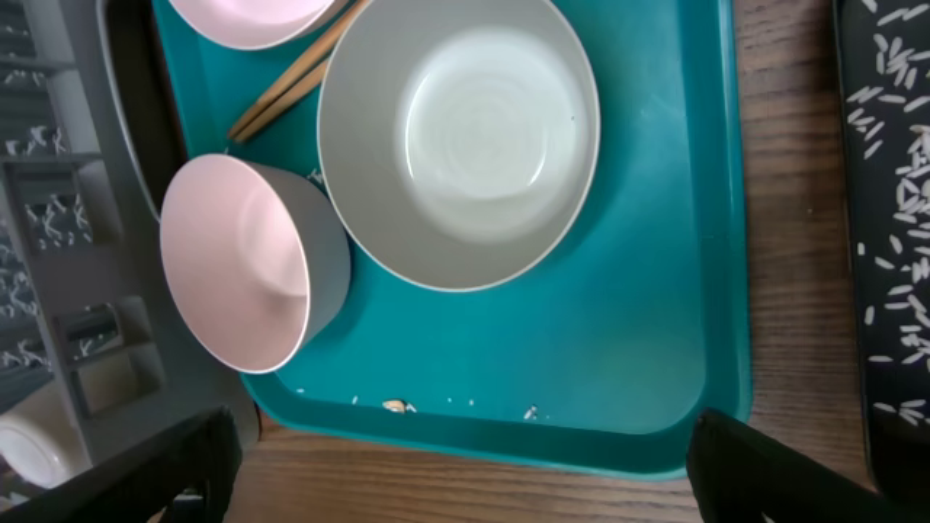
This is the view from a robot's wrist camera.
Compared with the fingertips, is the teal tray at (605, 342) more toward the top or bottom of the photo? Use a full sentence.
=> The teal tray at (605, 342) is nearer the top of the photo than the fingertips.
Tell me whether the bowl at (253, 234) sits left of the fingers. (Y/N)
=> Y
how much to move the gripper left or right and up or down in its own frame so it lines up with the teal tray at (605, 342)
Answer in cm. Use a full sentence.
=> The sideways and vertical offset from the gripper's axis to the teal tray at (605, 342) is 6.5 cm to the right and 5.2 cm down.
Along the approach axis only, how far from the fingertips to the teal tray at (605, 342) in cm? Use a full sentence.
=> The teal tray at (605, 342) lies ahead of the gripper tips, along the gripper axis, by 10.8 cm.
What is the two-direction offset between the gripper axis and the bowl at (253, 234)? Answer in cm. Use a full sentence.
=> The sideways and vertical offset from the gripper's axis to the bowl at (253, 234) is 13.2 cm to the left and 3.8 cm down.
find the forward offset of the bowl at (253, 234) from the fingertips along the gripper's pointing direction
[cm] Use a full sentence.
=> The forward offset of the bowl at (253, 234) from the gripper's fingertips along the gripper's pointing direction is 20.4 cm.
